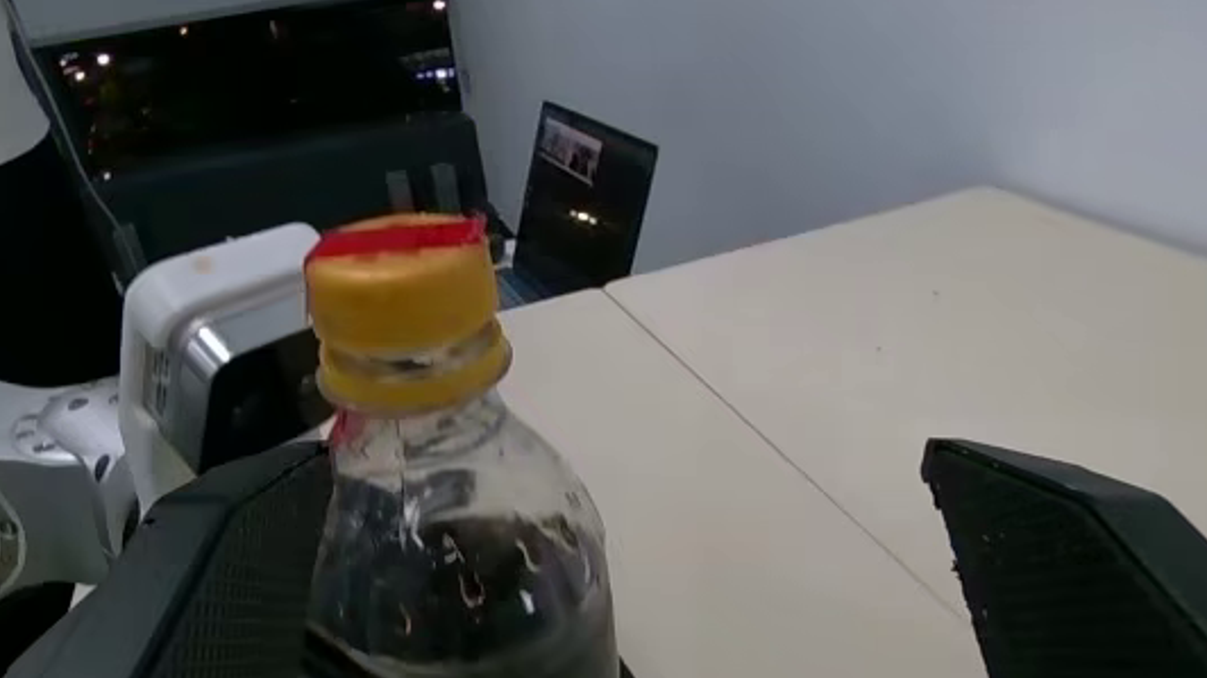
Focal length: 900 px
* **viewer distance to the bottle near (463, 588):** 14.3 centimeters.
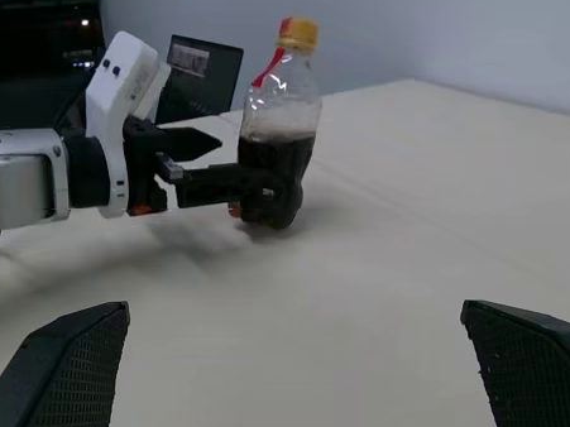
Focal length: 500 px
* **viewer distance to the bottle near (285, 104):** 36.5 centimeters.
